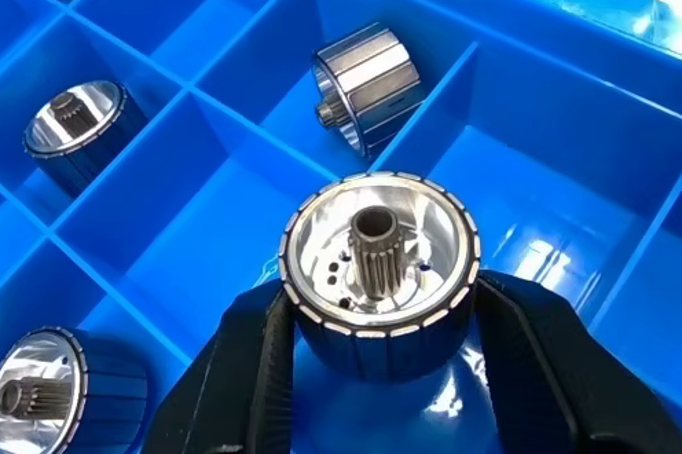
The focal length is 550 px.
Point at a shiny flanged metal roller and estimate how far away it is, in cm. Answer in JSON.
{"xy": [381, 251], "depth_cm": 9.7}
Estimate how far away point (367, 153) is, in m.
0.154
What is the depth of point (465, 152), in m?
0.157
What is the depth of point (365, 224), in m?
0.104
